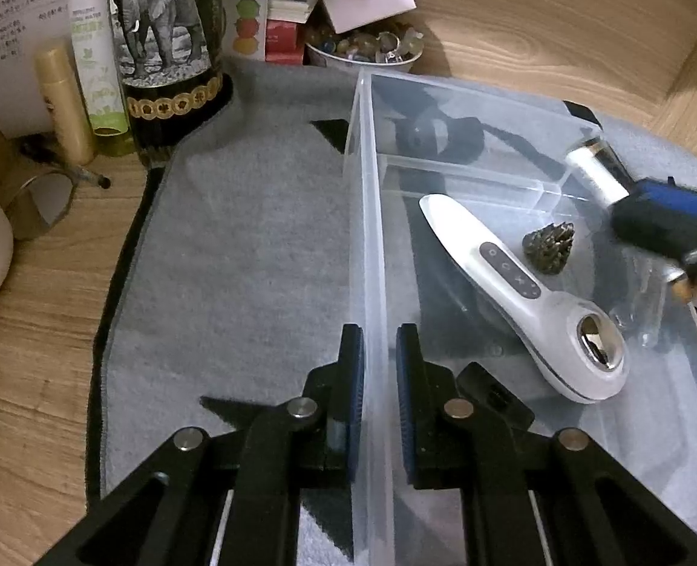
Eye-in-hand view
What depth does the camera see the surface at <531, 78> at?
About 36.6 cm from the camera.
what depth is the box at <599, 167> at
Somewhere near 18.5 cm.
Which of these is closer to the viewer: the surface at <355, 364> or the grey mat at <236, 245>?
That would be the surface at <355, 364>.
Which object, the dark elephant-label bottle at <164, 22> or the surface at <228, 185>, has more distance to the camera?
I'd go with the surface at <228, 185>.
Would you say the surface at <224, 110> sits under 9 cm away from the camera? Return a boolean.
False
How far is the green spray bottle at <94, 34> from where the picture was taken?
It's 15.5 cm away.
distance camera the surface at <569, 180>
About 22.4 cm from the camera.
